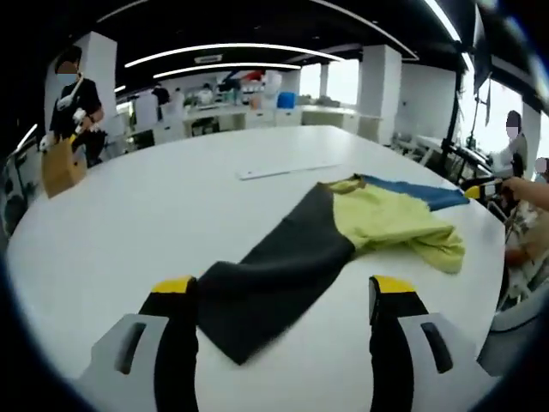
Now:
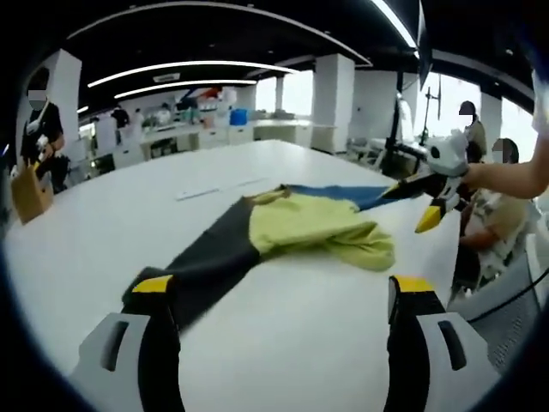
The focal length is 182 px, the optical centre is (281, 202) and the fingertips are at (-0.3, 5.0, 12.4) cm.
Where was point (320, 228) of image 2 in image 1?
[412, 226]
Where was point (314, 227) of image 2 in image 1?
[406, 225]
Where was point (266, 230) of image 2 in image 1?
[356, 223]
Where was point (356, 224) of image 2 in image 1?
[443, 226]
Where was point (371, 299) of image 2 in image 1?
[449, 301]
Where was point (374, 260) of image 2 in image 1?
[451, 263]
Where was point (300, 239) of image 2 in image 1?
[393, 236]
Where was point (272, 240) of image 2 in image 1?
[368, 236]
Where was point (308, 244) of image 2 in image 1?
[396, 242]
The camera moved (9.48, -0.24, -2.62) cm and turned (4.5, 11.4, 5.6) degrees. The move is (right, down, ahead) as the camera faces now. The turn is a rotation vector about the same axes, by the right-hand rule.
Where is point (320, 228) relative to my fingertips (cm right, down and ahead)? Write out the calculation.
In image 1: (412, 226)
Lens distortion: too large to triangulate
Depth ≈ 30.2 cm
Right of the camera ≈ 6.6 cm
Down from the camera ≈ 4.4 cm
From the fingertips = (right, down, depth) − fingertips = (6.6, 4.4, 30.2) − (-0.3, 5.0, 12.4) = (6.9, -0.6, 17.8) cm
Between the fingers? no
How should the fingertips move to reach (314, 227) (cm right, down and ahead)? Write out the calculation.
In image 1: (406, 225)
Lens distortion: too large to triangulate
Depth ≈ 31.2 cm
Right of the camera ≈ 5.6 cm
Down from the camera ≈ 4.5 cm
From the fingertips = (right, down, depth) − fingertips = (5.6, 4.5, 31.2) − (-0.3, 5.0, 12.4) = (5.9, -0.5, 18.8) cm
Between the fingers? no
